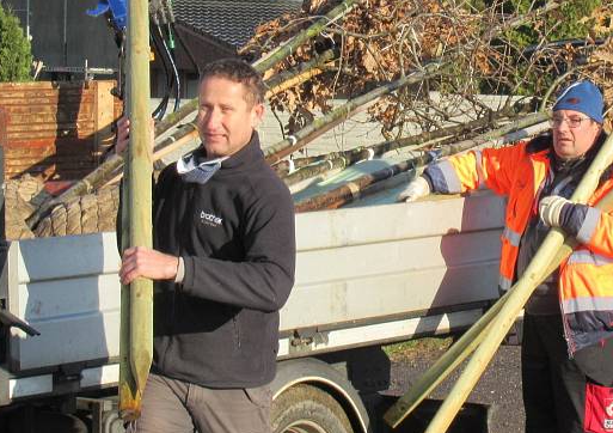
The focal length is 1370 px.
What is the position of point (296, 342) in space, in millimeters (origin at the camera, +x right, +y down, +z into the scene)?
(-39, 520, 5643)

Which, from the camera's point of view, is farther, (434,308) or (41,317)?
(434,308)

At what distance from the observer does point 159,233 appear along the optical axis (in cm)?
463

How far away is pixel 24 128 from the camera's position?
1745 cm

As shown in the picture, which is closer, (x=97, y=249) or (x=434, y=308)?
(x=97, y=249)

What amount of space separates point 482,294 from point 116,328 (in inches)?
82.8

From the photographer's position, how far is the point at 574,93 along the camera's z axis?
5.83 meters

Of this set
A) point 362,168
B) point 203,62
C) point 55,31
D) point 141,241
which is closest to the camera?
point 141,241

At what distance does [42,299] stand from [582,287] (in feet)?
7.33

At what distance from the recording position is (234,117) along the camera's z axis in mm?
4525

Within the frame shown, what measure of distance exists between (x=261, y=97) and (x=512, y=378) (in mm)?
6341

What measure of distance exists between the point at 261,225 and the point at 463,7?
415cm

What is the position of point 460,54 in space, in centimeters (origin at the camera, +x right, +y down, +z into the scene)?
(90, -94, 797)

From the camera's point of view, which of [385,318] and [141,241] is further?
[385,318]

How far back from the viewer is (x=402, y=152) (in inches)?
319

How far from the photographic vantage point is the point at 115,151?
7.07 metres

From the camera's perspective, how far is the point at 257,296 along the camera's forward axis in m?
4.32

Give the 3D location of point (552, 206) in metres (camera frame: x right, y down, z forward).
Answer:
(0.99, -0.04, 5.51)

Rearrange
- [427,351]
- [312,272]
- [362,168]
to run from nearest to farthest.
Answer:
1. [312,272]
2. [362,168]
3. [427,351]

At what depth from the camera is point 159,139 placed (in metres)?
7.55

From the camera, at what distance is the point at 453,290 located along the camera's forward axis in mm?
6330

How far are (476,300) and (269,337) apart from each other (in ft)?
6.72

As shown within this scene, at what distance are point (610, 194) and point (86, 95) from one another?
42.5 ft
